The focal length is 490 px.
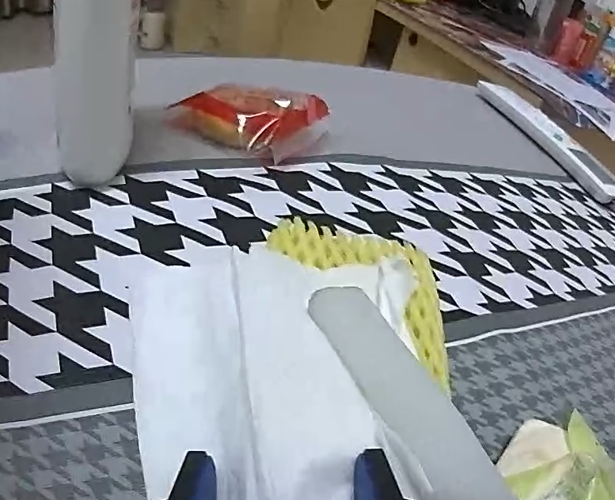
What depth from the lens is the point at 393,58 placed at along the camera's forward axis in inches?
38.20

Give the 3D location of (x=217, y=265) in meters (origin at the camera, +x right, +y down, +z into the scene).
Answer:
(-0.032, 0.005, 0.173)

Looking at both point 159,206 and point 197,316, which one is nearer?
point 197,316

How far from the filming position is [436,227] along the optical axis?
25.4 centimetres

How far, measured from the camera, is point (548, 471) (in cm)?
12.9

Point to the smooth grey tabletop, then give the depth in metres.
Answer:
[399, 104], 0.381 metres

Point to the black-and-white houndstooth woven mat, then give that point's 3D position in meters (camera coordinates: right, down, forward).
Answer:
(438, 207), at (0.074, -0.026, 0.271)

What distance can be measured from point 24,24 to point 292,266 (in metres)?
3.387

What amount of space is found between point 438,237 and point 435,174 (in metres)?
0.068

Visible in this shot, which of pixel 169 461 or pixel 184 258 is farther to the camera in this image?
pixel 184 258

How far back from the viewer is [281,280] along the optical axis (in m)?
0.173

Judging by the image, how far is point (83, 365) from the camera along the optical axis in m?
0.144

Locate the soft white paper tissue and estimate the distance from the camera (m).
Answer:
[248, 389], 0.136 m

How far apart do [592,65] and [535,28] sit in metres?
0.157

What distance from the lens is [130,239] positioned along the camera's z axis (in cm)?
19.4

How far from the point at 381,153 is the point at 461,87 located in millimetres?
238

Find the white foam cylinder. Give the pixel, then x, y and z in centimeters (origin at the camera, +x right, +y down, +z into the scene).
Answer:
(427, 421), at (3.7, 5.1, 14.0)

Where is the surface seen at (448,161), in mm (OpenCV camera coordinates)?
(96, -63, 323)

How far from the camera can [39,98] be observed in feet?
0.902

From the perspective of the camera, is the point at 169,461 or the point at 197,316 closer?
the point at 169,461

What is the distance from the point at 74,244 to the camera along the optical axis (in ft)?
0.606
